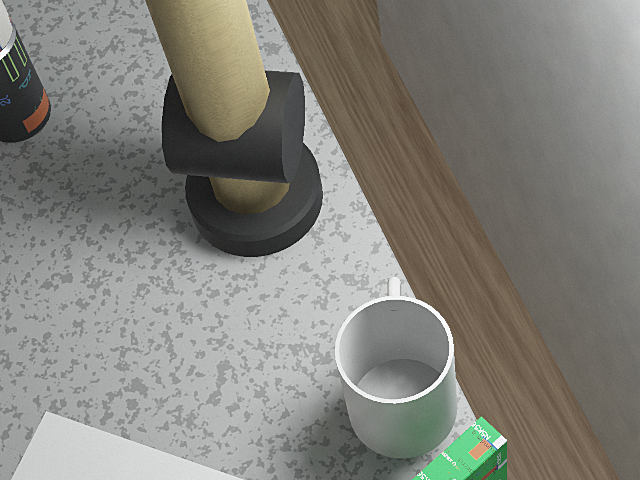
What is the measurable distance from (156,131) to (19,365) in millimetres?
255

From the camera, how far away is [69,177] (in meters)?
1.301

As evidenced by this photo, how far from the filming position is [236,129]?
1.107 meters

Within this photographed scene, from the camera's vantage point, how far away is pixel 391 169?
219.1 centimetres

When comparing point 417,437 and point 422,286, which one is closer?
point 417,437

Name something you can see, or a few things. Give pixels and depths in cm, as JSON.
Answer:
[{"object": "mug", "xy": [398, 366], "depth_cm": 116.6}]

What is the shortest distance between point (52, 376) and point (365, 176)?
1.053 meters

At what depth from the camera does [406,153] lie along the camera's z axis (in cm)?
220.2

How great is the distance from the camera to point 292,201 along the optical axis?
1.220 m

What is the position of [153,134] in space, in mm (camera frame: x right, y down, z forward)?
(-154, -97, 1314)

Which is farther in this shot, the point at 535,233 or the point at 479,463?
the point at 535,233

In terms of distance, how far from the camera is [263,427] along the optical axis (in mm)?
1157

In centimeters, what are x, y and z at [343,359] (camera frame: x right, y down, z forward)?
(1.8, 9.2, 109.1)

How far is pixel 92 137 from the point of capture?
1.320 m

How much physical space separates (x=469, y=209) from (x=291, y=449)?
104.8cm

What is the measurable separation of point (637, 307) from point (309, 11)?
39.84 inches

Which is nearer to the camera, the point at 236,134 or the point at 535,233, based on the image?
the point at 236,134

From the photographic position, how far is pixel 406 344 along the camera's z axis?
3.755ft
